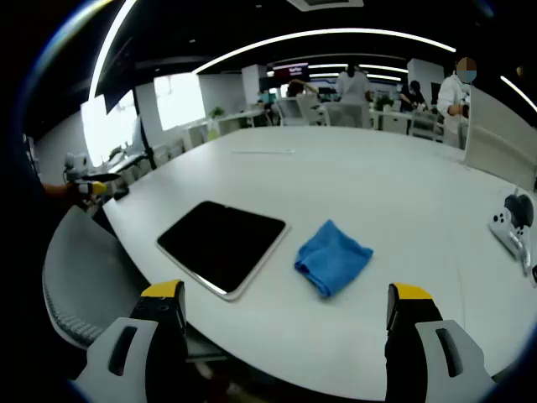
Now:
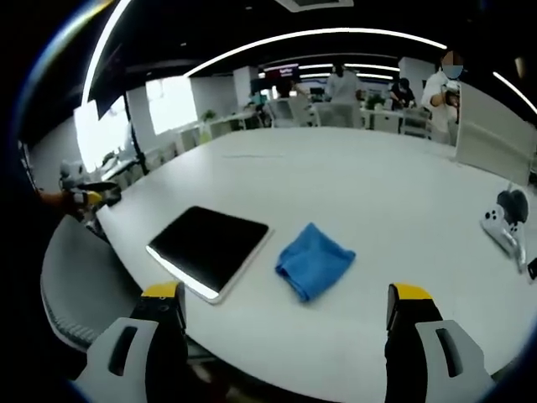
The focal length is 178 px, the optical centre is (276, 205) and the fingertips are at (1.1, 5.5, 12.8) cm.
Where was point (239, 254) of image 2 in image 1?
[257, 250]
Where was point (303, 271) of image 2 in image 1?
[323, 267]
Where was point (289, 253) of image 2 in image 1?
[308, 249]
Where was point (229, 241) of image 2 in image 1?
[245, 237]
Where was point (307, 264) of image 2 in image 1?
[327, 260]
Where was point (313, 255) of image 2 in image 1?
[332, 251]
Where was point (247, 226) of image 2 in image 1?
[264, 222]
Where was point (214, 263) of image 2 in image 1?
[230, 259]
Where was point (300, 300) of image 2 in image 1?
[320, 296]
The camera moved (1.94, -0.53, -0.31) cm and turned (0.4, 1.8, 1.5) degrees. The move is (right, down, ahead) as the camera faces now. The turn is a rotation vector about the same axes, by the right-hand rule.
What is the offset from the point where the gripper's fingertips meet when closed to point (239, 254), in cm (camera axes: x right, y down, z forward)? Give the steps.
Same point in image 1: (257, 250)
Lens distortion: too large to triangulate
Estimated depth ~ 25.5 cm
Right of the camera ~ -5.6 cm
Down from the camera ~ 7.4 cm
Offset = (right, down, depth) - fingertips = (-5.6, 7.4, 25.5) - (1.1, 5.5, 12.8) = (-6.7, 1.9, 12.7) cm
Between the fingers? no
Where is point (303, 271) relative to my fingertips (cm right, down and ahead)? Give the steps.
Same point in image 1: (323, 267)
Lens distortion: too large to triangulate
Estimated depth ~ 20.3 cm
Right of the camera ~ 3.2 cm
Down from the camera ~ 8.0 cm
Offset = (right, down, depth) - fingertips = (3.2, 8.0, 20.3) - (1.1, 5.5, 12.8) = (2.1, 2.5, 7.5) cm
Between the fingers? no
